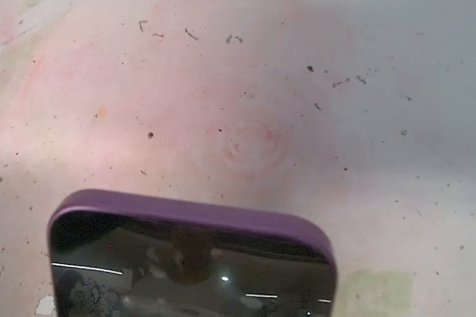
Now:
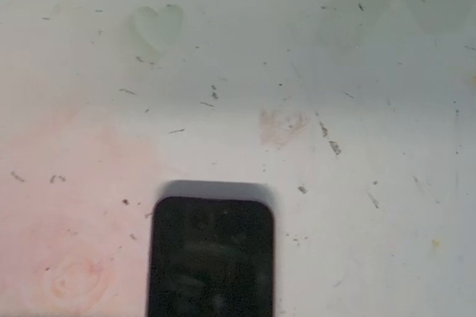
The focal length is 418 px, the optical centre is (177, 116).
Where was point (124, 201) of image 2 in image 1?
[308, 68]
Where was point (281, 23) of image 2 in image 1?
out of view
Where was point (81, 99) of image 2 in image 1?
out of view
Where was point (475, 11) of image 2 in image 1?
out of view
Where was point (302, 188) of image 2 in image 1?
out of view
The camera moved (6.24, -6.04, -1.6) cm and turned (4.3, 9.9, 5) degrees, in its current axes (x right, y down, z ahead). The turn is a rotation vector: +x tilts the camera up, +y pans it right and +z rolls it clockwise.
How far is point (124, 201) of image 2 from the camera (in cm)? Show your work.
Same point in image 1: (308, 68)
Lens distortion: small, but non-square pixels can throw off triangulation
Estimated depth: about 25.6 cm
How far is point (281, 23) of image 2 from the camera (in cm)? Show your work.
Same point in image 1: out of view, so can't triangulate
Estimated depth: about 28.0 cm
